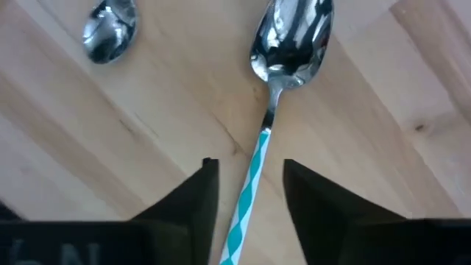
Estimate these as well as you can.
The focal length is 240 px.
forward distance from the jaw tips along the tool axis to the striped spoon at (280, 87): 4.7 centimetres
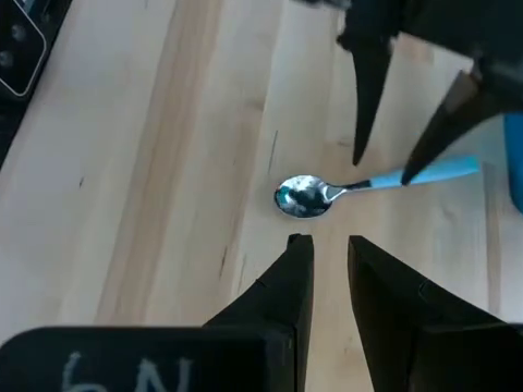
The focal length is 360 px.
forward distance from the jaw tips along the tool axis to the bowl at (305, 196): 11.9 centimetres
